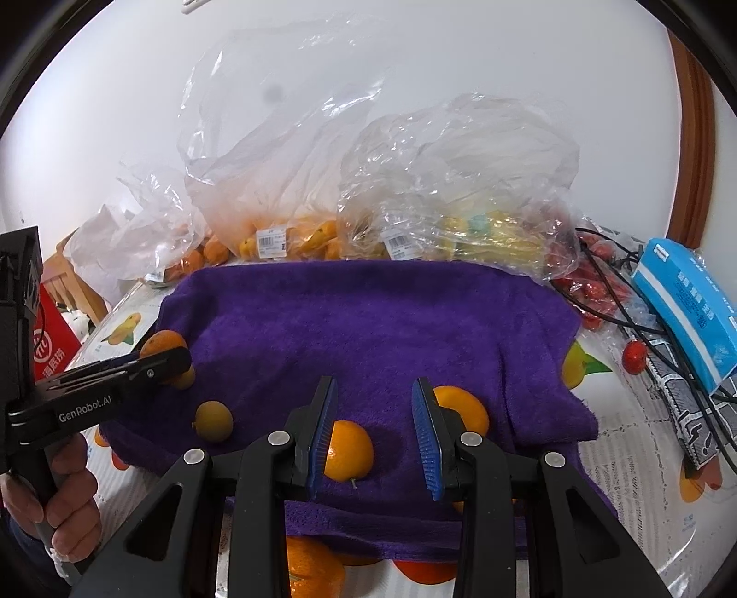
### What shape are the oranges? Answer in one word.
Round

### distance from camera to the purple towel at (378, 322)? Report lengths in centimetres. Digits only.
23.6

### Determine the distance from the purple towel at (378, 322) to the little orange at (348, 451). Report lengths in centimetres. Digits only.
12.5

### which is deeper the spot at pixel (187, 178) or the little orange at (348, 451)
spot at pixel (187, 178)

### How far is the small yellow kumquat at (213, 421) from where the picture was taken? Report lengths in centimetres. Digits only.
14.8

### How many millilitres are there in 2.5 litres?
2,500 millilitres

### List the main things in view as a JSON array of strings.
["purple towel", "oranges", "black grippers", "hand", "clear plastic bags of fruit", "blue and white package", "black cables", "patterned tablecloth"]

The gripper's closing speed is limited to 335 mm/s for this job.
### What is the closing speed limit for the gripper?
The gripper's closing speed is limited to 335 mm/s.

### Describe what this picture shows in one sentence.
A black gripper reaches over a purple towel with oranges on it, while a hand holds another gripper at the left and clear plastic bags of fruit sit behind.

